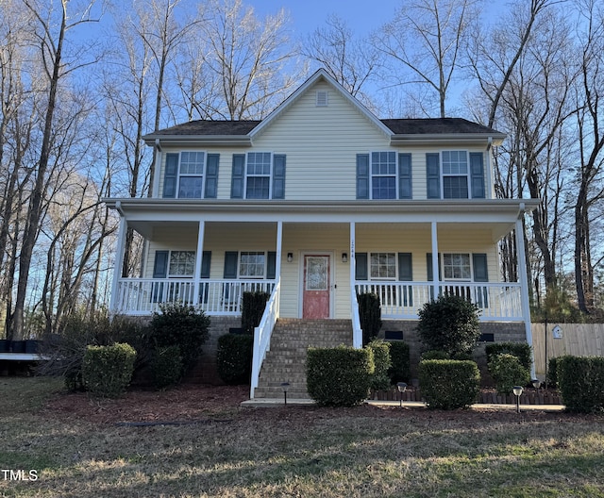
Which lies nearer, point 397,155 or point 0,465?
point 0,465

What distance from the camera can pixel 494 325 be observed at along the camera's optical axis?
10953 mm

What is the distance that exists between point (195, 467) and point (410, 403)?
444 cm

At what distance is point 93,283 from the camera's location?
30.7 metres

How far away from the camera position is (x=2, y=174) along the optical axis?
2044 cm

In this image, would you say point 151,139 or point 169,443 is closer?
point 169,443

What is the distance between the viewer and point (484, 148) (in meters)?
13.9

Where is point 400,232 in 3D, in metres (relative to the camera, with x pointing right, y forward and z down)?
(3.00, 13.48, -0.50)

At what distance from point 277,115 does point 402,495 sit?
1269 centimetres

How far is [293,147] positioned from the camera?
14.3m

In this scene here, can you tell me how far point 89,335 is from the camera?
29.2 ft

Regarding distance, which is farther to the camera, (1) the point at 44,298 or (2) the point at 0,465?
(1) the point at 44,298

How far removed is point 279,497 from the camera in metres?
3.75

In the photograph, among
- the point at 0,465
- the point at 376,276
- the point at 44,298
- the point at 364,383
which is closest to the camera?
the point at 0,465

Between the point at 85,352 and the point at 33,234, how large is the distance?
11219 millimetres

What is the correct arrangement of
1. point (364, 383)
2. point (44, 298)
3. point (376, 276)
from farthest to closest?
1. point (44, 298)
2. point (376, 276)
3. point (364, 383)

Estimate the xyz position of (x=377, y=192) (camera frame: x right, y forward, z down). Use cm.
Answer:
(236, 1377, -175)

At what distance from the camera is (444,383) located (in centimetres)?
695

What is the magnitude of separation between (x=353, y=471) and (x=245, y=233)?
10.3 m

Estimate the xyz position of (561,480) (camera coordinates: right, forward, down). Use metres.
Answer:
(2.32, 3.97, 2.08)

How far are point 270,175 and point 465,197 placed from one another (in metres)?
6.07

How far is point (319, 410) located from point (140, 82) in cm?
2132

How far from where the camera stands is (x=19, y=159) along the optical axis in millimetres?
20469
